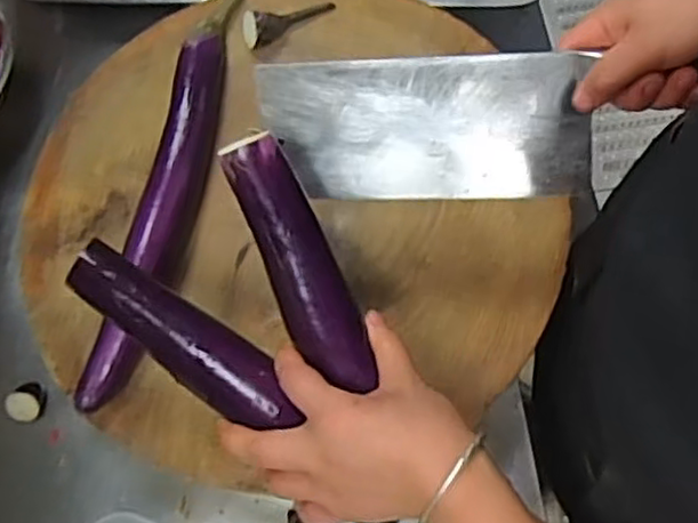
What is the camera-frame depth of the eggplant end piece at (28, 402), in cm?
66.8
